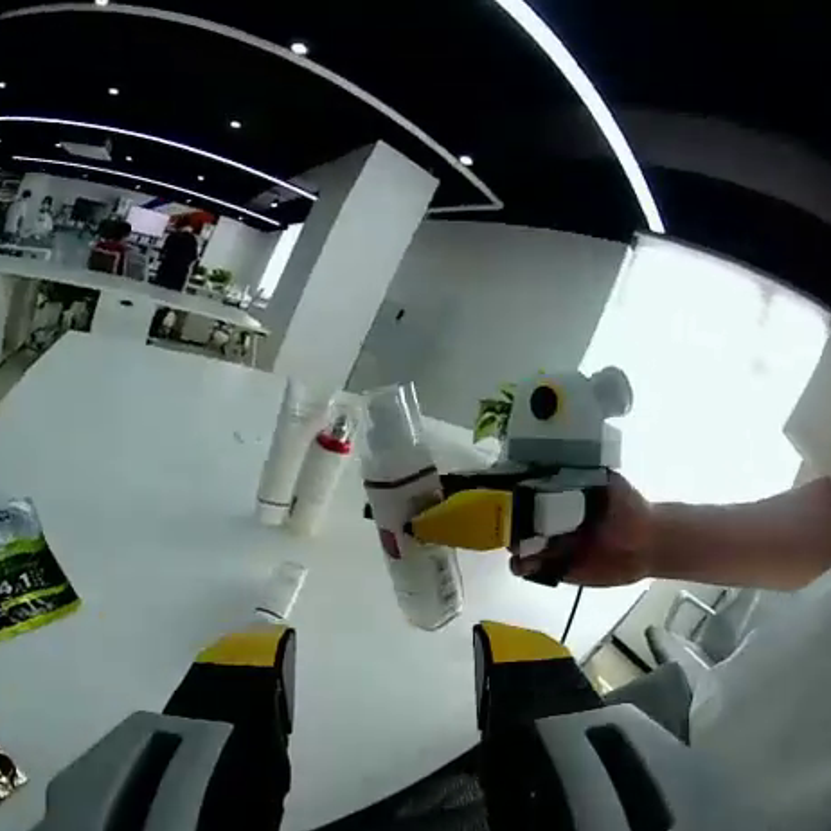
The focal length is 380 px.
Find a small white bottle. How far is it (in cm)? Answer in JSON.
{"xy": [331, 448], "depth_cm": 43.3}
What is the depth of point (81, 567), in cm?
24.2
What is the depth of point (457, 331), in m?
3.31
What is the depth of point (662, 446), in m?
2.00
